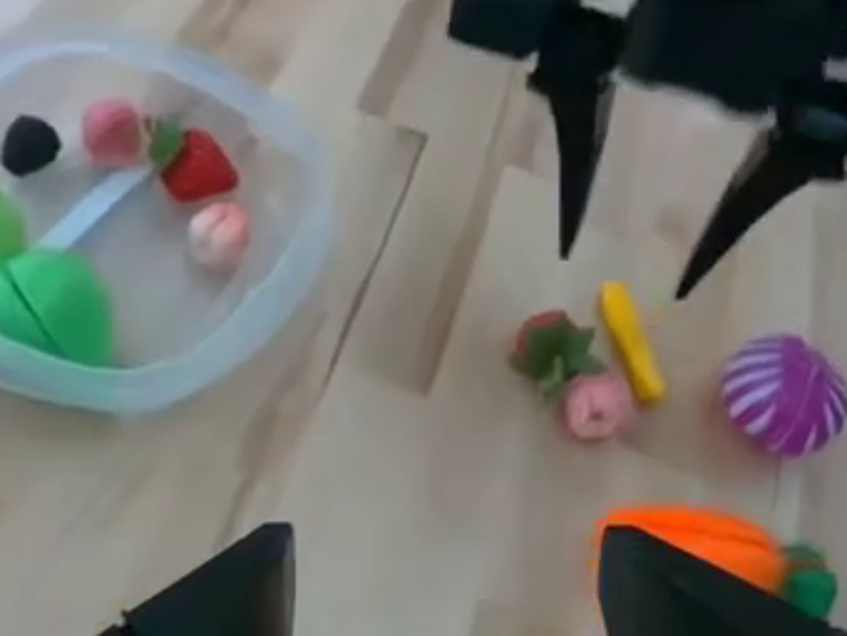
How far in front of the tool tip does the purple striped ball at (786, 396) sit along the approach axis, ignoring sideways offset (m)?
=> Close to 0.233 m.
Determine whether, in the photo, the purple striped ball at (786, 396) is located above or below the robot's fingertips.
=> In the photo, the purple striped ball at (786, 396) is above the robot's fingertips.
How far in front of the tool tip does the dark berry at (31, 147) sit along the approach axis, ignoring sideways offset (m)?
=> Close to 0.275 m.
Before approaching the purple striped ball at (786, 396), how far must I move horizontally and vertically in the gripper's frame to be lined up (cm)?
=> Move the gripper 16.6 cm to the right and 5.4 cm down.
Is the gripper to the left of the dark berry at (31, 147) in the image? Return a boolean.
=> False
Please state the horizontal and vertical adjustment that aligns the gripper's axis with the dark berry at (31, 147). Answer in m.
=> The in-plane displacement from the gripper axis to the dark berry at (31, 147) amounts to 0.164 m to the left and 0.047 m up.
